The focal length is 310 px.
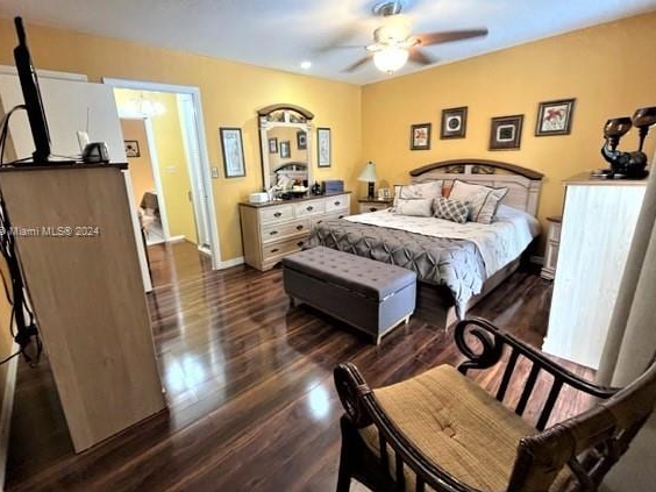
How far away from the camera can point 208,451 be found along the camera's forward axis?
60.2 inches

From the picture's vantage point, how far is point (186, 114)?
4033 millimetres

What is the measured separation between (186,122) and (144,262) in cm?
210

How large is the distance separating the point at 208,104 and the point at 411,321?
319cm

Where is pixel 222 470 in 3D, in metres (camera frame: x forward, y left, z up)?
(1.44, 0.49, -1.03)

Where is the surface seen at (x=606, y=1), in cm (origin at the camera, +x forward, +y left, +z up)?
(256, -226, 200)

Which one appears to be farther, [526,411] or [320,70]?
[320,70]

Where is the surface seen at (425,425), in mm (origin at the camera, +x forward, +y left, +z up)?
(1101, -325, -607)

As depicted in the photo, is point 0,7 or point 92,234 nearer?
point 92,234

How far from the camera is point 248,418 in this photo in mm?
1717

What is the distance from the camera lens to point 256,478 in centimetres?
141

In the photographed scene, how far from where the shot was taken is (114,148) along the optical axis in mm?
2774

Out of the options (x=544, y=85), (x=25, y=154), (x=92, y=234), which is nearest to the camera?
(x=92, y=234)

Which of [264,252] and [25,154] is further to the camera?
[264,252]

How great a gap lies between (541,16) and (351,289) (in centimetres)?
297

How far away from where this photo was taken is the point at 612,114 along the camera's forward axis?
123 inches

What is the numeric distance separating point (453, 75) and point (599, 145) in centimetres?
182

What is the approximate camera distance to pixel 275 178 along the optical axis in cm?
427

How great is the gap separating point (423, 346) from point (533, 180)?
8.55ft

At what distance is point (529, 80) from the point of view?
350cm

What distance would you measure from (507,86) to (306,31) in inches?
96.8

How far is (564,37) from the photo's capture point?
3204mm

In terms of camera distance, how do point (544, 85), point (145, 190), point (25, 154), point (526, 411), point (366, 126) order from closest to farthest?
point (526, 411)
point (25, 154)
point (544, 85)
point (366, 126)
point (145, 190)
